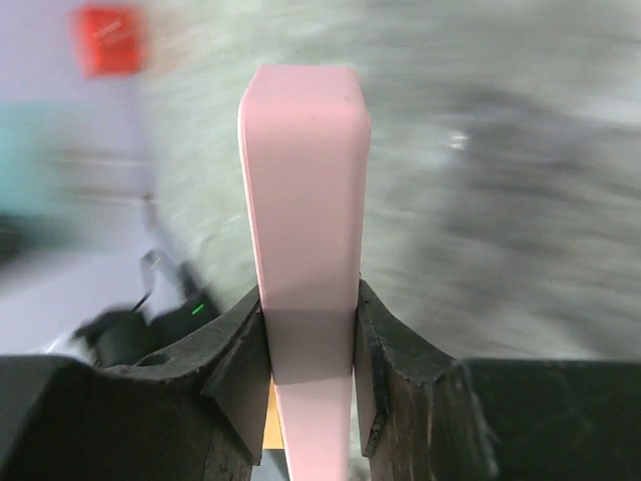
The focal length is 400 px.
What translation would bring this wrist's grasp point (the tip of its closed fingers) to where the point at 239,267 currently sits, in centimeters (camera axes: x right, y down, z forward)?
(-8.2, 1.0, 24.1)

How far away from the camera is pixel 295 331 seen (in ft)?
0.306

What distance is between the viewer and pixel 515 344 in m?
0.153

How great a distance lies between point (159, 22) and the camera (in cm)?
39.9

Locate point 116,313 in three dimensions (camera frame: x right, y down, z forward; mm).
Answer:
(-244, 86, 450)

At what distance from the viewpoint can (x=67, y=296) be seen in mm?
707

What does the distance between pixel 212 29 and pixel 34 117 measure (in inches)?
15.92

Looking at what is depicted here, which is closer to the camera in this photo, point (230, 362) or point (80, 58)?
point (230, 362)

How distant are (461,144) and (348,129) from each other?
0.085m

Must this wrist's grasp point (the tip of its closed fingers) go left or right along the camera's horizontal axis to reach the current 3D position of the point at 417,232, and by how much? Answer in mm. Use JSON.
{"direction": "right", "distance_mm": 46}

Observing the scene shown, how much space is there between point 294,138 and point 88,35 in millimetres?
499

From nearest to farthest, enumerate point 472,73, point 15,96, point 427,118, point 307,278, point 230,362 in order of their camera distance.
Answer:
point 230,362, point 307,278, point 472,73, point 427,118, point 15,96

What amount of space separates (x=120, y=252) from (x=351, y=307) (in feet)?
2.385

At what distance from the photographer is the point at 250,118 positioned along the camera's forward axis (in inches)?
3.13

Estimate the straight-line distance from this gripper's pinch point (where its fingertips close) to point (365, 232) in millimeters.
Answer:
71

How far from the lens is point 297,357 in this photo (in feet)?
0.317

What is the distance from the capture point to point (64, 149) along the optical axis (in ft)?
1.924

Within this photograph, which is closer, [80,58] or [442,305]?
[442,305]

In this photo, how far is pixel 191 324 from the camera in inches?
19.08

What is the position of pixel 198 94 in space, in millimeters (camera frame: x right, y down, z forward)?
(-119, -132, 360)

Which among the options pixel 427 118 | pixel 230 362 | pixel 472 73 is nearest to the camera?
pixel 230 362

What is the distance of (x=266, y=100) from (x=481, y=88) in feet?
0.296

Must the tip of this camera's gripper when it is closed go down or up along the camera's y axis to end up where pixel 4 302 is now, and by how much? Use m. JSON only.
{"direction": "down", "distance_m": 0.087}

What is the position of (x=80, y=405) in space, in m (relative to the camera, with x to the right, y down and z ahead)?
(-0.020, 0.013, 0.032)

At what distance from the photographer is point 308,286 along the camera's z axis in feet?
0.337

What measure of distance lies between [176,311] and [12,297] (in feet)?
1.210
